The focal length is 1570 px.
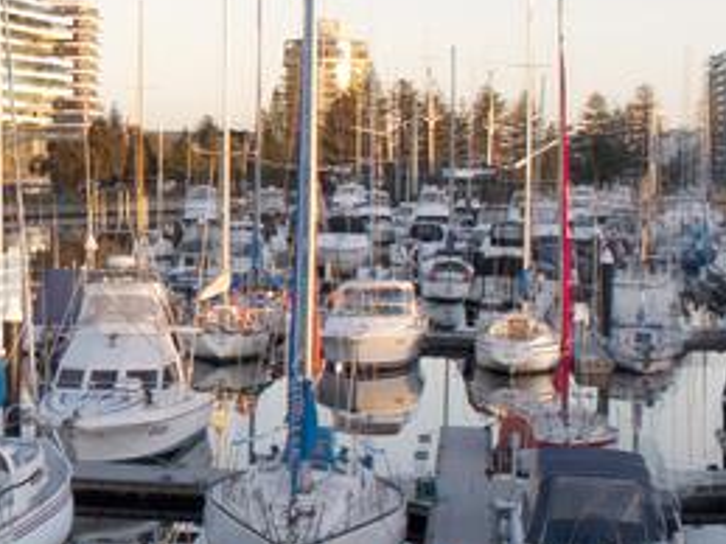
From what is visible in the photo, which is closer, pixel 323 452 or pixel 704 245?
pixel 323 452

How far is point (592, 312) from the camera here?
4413 centimetres

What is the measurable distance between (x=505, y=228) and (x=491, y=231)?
1426mm

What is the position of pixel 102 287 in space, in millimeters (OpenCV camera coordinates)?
(-5001, 294, 30462)

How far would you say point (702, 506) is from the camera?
2288 centimetres

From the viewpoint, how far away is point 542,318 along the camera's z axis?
3971cm

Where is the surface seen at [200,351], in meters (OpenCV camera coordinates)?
(-3.86, 1.90, 37.65)

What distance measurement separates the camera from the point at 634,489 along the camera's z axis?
18441mm

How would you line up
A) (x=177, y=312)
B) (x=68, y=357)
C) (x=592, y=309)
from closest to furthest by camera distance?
(x=68, y=357)
(x=177, y=312)
(x=592, y=309)

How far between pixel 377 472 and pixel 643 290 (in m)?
20.9

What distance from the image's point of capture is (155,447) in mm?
25553

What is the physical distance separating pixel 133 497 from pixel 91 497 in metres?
0.68

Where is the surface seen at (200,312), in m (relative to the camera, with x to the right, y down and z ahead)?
(-3.95, 0.99, 38.55)

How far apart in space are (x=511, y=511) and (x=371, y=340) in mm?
16510

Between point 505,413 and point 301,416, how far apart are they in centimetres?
644

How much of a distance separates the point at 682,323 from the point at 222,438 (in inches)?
724

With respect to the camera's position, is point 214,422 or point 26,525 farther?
point 214,422

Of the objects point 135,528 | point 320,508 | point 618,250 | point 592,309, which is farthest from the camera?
point 618,250

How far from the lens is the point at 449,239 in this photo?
60.9 meters

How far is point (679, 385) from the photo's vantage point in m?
36.2

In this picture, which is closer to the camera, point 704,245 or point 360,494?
point 360,494

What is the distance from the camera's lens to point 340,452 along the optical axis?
68.0ft

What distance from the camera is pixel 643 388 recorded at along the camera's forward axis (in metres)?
35.6
